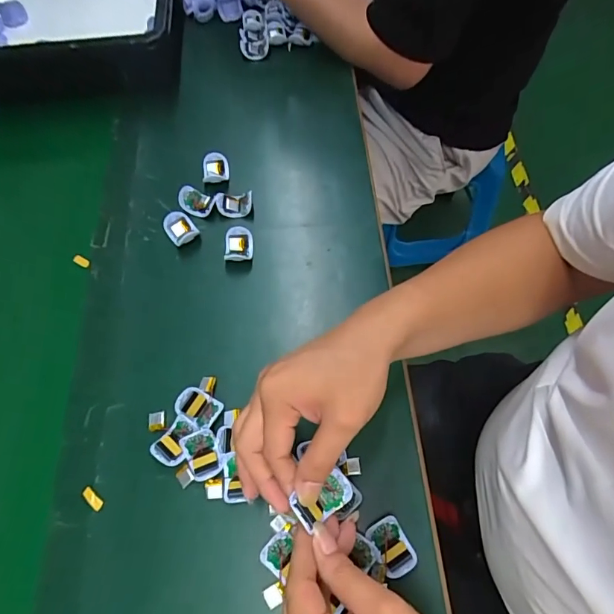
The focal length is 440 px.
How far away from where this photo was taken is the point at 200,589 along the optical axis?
0.37 meters

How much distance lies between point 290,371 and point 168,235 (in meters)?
0.30

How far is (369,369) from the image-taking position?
30.0 centimetres

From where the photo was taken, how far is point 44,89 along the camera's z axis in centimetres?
62.4

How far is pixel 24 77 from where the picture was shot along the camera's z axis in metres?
0.60

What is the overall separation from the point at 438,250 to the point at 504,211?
453mm

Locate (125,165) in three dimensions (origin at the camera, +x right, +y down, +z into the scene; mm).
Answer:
(-231, -183, 583)

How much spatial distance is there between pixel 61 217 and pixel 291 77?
0.36 meters

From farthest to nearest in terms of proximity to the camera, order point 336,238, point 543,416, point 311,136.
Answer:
point 311,136
point 336,238
point 543,416

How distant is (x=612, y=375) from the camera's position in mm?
251

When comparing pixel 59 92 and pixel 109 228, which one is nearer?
pixel 109 228

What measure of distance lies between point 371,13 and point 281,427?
1.869 ft

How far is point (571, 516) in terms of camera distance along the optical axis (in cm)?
30.0

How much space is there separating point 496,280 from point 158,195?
406mm

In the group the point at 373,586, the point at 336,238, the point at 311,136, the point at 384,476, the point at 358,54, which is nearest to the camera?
the point at 373,586

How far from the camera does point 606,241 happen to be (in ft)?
1.04

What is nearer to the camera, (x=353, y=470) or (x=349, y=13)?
(x=353, y=470)

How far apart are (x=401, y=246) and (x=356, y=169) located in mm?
612

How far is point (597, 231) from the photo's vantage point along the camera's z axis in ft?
1.06

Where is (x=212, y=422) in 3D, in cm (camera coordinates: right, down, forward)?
(-8.6, 10.6, 41.4)

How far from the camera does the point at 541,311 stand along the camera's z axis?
389 mm

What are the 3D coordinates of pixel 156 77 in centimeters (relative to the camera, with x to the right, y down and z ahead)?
(-20.4, -31.4, 61.9)

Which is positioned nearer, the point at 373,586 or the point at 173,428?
the point at 373,586
